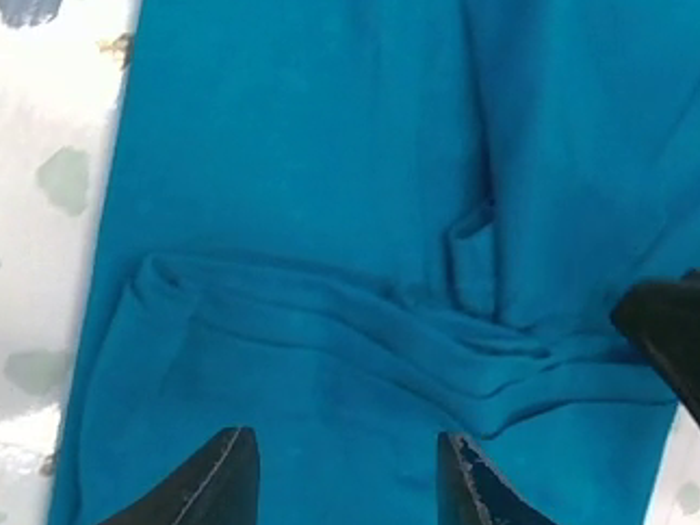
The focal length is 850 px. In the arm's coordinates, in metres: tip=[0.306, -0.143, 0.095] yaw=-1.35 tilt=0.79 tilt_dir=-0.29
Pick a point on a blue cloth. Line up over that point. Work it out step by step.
Blue cloth: pixel (471, 40)
Spot straight below the gripper: (217, 355)
Offset right in the image: about 0.074 m
Offset up in the image: about 0.083 m
Image right, in the arm's axes = (cos(yaw), sin(yaw)) = (cos(-1.35), sin(-1.35)) = (0.219, -0.976)
Image up, in the arm's axes = (-sin(yaw), cos(yaw)) = (0.976, 0.219)
Move = offset right * image right + offset up * image up = 0.074 * (0.219, -0.976) + 0.083 * (0.976, 0.219) = (0.097, -0.054) m
Target = tip + move = (0.306, -0.143) + (0.097, -0.054) = (0.403, -0.197) m
Length of the move = sqrt(0.097^2 + (-0.054)^2) = 0.111 m
Lined up before the move (within 0.02 m)? 0.111 >= 0.02, so no
